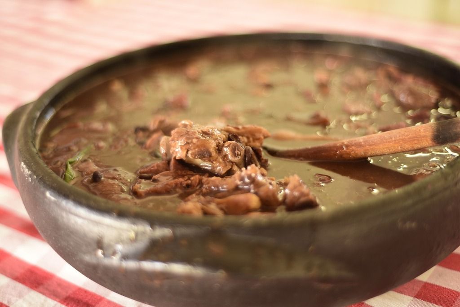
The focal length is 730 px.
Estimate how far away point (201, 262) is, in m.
0.332
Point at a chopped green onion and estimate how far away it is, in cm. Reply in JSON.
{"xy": [72, 161], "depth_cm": 44.3}
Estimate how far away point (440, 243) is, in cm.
36.2
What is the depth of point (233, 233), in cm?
32.7
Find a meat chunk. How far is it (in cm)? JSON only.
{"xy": [213, 146], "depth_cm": 41.0}
